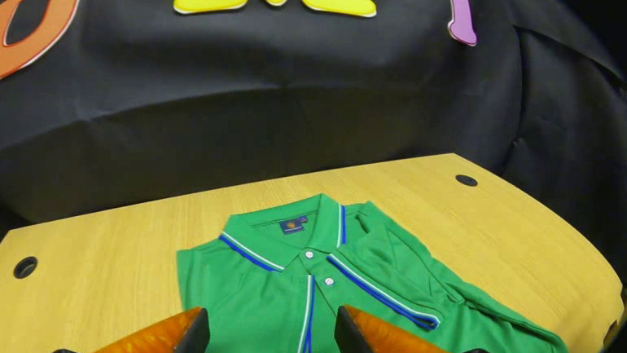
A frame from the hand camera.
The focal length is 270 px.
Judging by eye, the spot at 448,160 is 24.0 inches from the camera.
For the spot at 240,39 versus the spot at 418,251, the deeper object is the spot at 240,39.
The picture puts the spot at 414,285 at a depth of 8.8 inches.
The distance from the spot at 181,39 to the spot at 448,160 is 25.1 inches.
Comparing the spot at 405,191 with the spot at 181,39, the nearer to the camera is the spot at 181,39.
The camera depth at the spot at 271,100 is 15.1 inches.
